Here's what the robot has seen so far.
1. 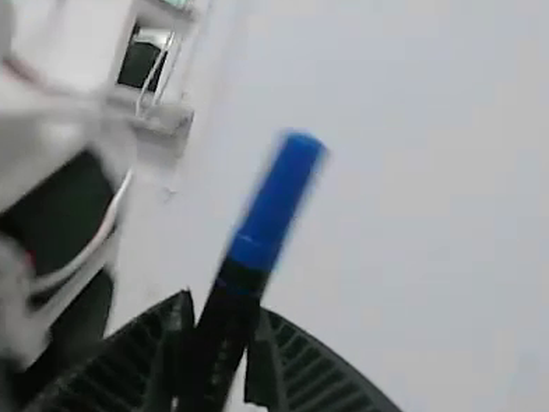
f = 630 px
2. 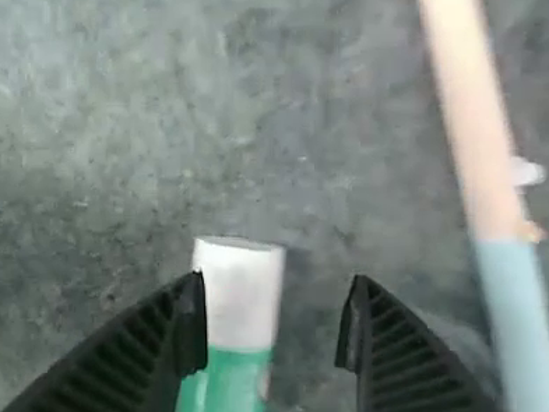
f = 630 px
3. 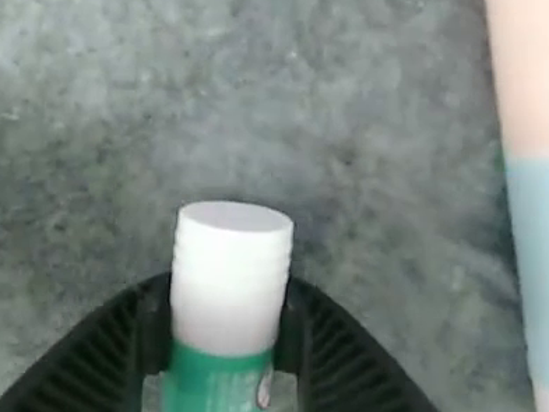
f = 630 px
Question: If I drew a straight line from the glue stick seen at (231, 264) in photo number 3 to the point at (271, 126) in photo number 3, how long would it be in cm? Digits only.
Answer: 2.9

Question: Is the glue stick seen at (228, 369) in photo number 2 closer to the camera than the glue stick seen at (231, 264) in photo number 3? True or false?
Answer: false

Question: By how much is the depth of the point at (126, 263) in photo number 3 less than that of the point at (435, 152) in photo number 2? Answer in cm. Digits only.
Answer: 2.3

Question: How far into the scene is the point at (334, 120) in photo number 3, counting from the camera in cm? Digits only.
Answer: 11.8

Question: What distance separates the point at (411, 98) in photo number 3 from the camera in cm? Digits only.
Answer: 11.7

